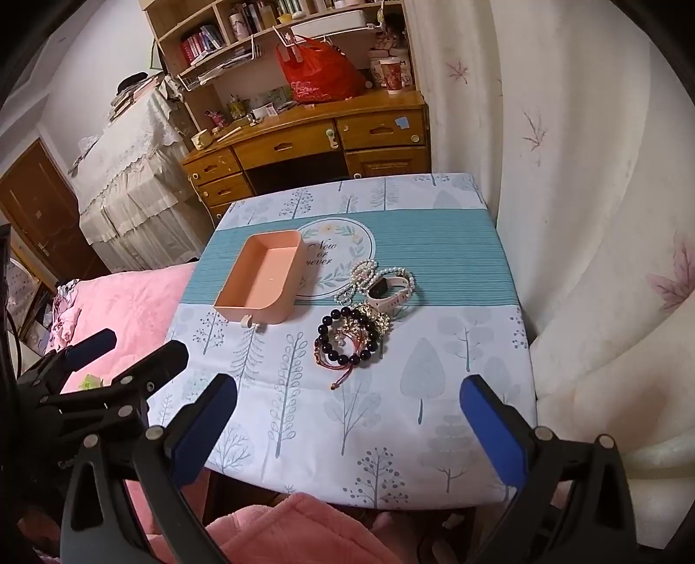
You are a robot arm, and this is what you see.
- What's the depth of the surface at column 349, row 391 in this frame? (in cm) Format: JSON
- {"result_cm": 34.0}
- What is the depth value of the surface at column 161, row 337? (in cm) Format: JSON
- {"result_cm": 65.4}
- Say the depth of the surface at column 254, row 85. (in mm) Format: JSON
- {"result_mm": 1112}
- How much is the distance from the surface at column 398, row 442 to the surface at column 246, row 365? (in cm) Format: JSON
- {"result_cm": 25.8}
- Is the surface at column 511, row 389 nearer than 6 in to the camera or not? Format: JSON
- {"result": false}
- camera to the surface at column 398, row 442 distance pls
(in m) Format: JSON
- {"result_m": 0.288}
